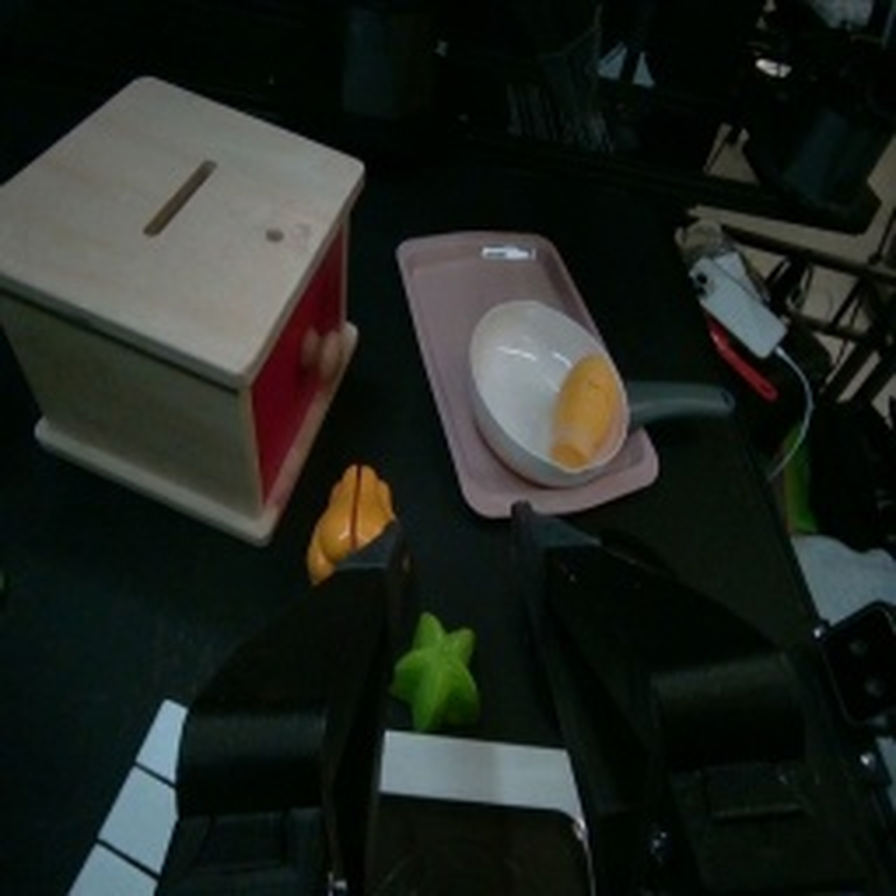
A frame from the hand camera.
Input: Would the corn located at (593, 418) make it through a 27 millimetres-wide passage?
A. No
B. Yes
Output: A
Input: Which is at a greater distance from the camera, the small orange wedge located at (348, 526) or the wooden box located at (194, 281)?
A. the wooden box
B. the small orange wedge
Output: B
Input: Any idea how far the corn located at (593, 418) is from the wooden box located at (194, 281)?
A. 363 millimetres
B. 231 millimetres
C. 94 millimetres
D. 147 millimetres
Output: B
